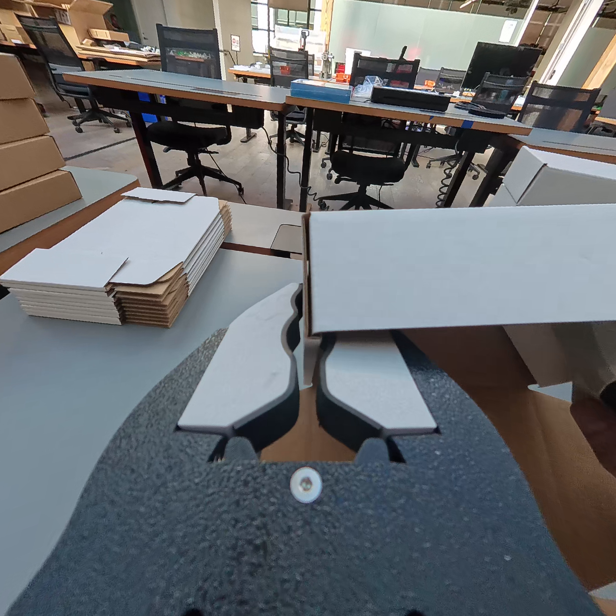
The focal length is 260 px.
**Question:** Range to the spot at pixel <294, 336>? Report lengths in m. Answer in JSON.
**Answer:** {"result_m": 0.10}

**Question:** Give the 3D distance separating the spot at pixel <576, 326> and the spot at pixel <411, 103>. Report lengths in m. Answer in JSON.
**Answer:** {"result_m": 1.72}

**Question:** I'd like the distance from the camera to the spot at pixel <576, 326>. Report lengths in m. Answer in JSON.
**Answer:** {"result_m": 0.12}

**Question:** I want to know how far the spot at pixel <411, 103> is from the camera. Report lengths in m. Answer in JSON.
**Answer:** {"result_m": 1.38}

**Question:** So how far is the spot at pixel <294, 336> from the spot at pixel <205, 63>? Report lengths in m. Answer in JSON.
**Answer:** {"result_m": 2.68}

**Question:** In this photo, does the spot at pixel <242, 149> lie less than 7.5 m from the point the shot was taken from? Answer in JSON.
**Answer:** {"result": true}

